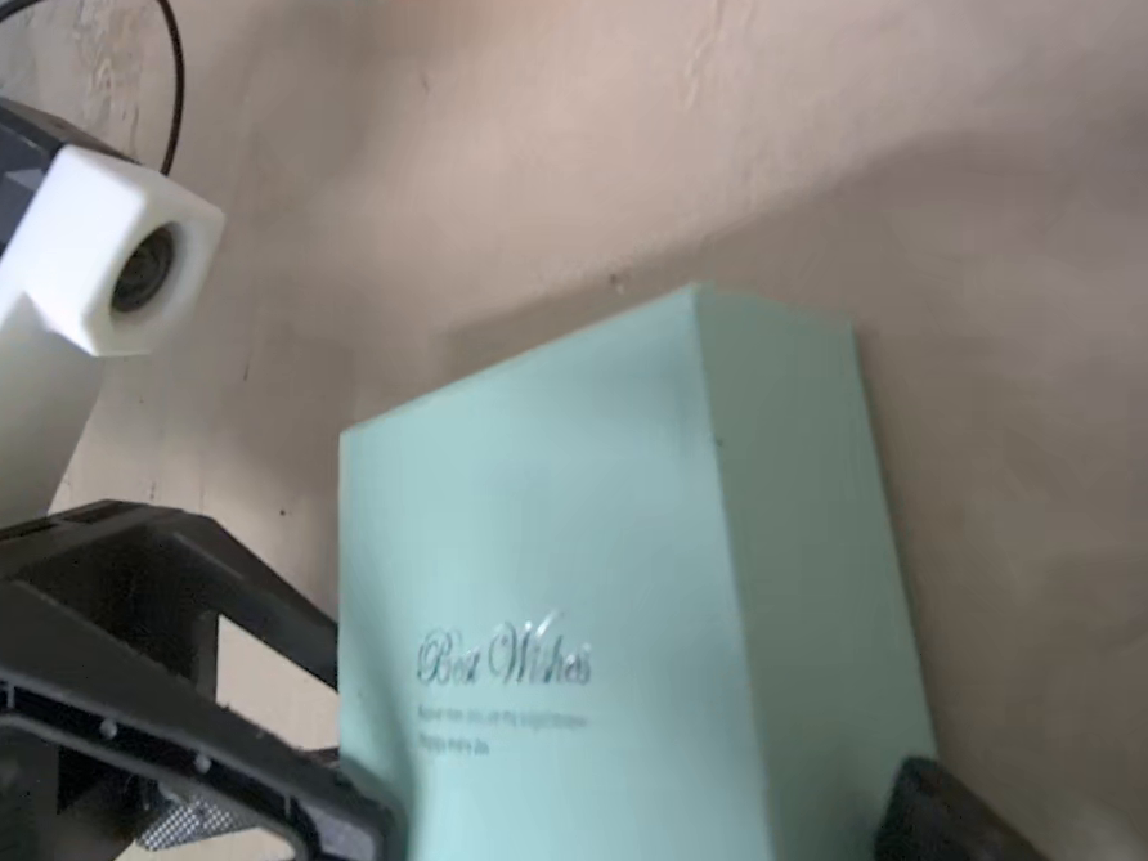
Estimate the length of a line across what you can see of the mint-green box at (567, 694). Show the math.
Real size ≈ 9.5 cm
Edges: (341, 697), (922, 690)
Size in the image = sqrt((922 - 341)^2 + (697 - 690)^2) = 581 px
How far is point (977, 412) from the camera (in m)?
0.118
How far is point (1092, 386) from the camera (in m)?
0.108
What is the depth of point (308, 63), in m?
0.270
